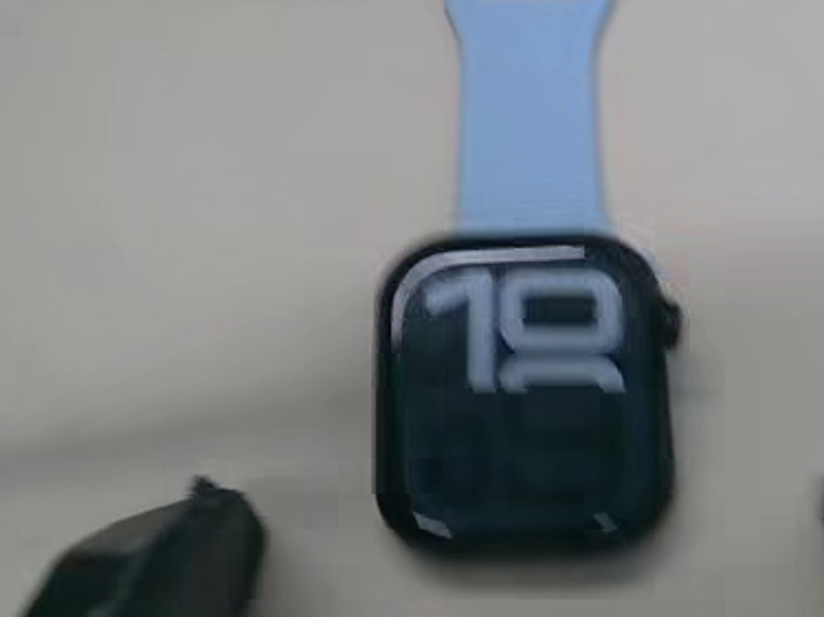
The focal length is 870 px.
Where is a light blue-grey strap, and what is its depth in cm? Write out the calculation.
Location: (528, 150)
Endpoints: (462, 64), (594, 64)
Apparent size = 594 - 462 = 132 px
True size ≈ 1.9 cm
Depth = focal length · true size / apparent size = 870 · 1.9 / 132 = 12.5 cm
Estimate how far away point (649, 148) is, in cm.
12.0
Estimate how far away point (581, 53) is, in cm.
12.6
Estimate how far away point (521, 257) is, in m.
0.099
